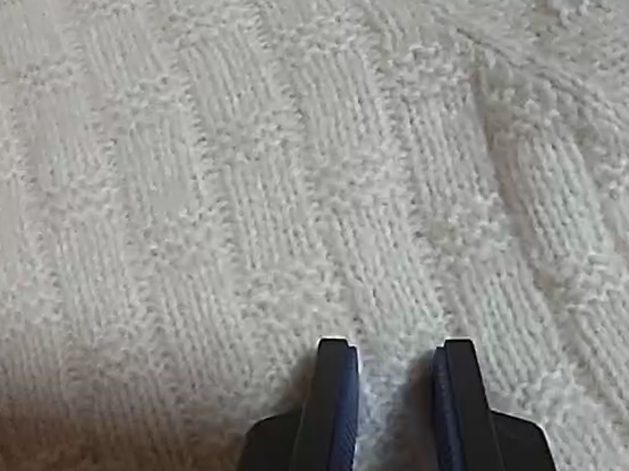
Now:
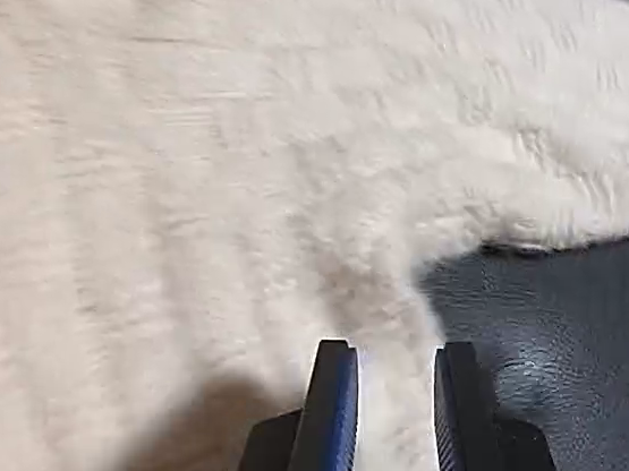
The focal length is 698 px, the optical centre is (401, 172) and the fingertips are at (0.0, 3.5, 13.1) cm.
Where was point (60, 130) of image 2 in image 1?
[384, 41]
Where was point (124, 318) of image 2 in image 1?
[461, 239]
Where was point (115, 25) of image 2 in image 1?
out of view
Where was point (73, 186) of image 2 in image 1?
[400, 98]
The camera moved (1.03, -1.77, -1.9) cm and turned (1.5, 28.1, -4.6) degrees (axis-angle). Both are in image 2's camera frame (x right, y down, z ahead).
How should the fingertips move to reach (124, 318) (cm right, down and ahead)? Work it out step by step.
Match in image 1: (461, 239)
Lens distortion: too large to triangulate
Depth by eye ~ 15.1 cm
Right of the camera ~ -6.5 cm
Down from the camera ~ 3.4 cm
Offset = (right, down, depth) - fingertips = (-6.5, 3.4, 15.1) - (0.0, 3.5, 13.1) = (-6.5, -0.1, 2.0) cm
If I closed now, would that point be between the fingertips? no
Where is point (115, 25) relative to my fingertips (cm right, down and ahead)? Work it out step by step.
Match in image 1: out of view, so can't triangulate
Depth by eye ~ 17.9 cm
Right of the camera ~ -7.9 cm
Down from the camera ~ -4.1 cm
Offset = (right, down, depth) - fingertips = (-7.9, -4.1, 17.9) - (0.0, 3.5, 13.1) = (-7.9, -7.6, 4.8) cm
If I closed now, would that point be between the fingertips? no
